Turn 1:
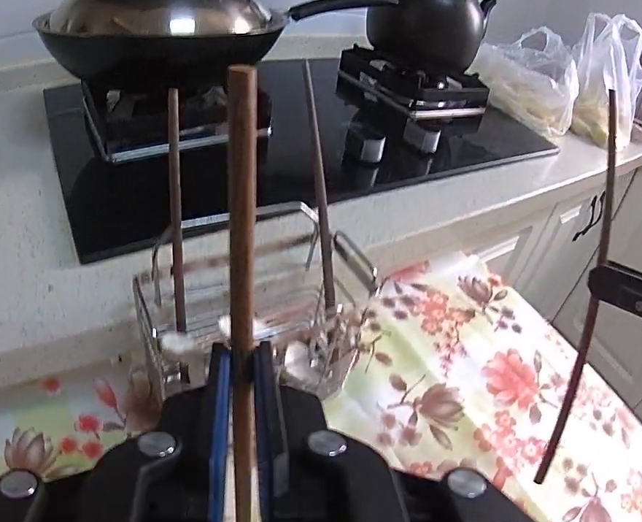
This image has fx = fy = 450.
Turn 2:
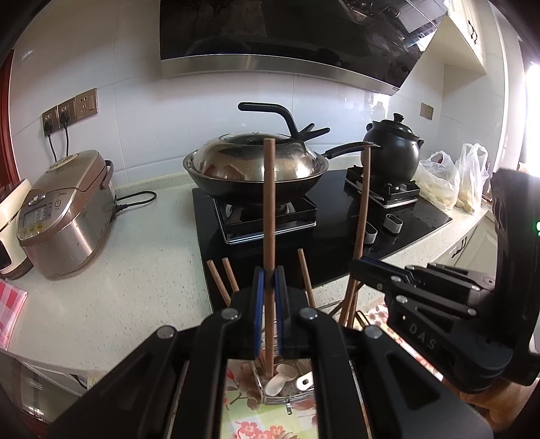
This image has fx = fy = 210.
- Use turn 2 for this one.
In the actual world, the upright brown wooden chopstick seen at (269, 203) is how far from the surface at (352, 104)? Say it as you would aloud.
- eighty-six centimetres
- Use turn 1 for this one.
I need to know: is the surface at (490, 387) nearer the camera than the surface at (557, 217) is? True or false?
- true
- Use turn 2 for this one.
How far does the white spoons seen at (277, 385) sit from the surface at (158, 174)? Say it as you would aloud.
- sixty-nine centimetres
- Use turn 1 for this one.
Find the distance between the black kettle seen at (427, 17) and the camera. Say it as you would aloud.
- sixty-three centimetres
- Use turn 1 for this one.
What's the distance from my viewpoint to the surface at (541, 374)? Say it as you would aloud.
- forty-six centimetres
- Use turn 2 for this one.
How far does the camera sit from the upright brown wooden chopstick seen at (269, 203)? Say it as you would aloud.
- twelve centimetres
